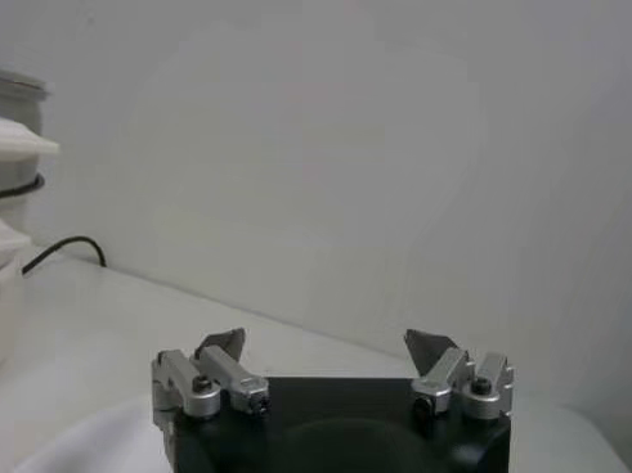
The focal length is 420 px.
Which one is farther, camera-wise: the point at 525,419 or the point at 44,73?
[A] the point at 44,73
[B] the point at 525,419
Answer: A
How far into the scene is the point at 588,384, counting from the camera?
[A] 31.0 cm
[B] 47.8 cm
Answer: B
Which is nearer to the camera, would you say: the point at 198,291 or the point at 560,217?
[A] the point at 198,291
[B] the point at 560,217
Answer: B
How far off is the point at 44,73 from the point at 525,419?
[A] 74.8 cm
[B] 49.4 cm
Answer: A
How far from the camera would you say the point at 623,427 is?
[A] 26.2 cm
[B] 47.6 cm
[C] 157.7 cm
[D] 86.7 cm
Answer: B
